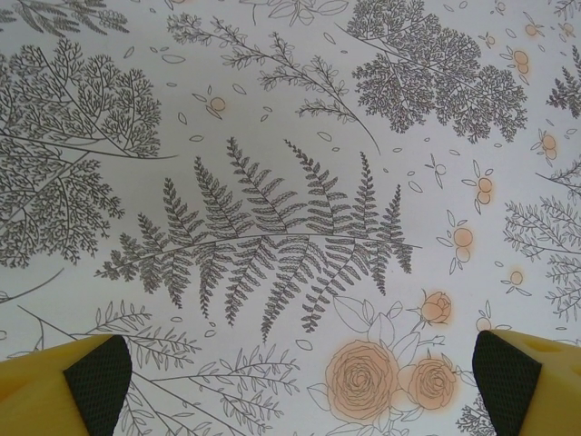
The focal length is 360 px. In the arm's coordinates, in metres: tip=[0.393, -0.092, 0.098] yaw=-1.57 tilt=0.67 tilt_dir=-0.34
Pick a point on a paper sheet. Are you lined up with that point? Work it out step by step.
Paper sheet: pixel (295, 195)
Spot straight below the gripper: (255, 318)
Gap right in the picture ≈ 0.021 m
Gap up in the picture ≈ 0.061 m
Picture right, in the arm's axes = (cos(yaw), sin(yaw)) = (cos(-1.57), sin(-1.57)) = (0.001, -1.000)
Picture up, in the arm's axes = (-sin(yaw), cos(yaw)) = (1.000, 0.001)
Move = gap right · picture right + gap up · picture up = 0.021 · (0.001, -1.000) + 0.061 · (1.000, 0.001) = (0.061, -0.021) m
Target = tip + move = (0.393, -0.092) + (0.061, -0.021) = (0.454, -0.113) m
Length of the move = √(0.061² + (-0.021)²) = 0.065 m
Lined up (within 0.02 m)? 0.065 ≥ 0.02, so no
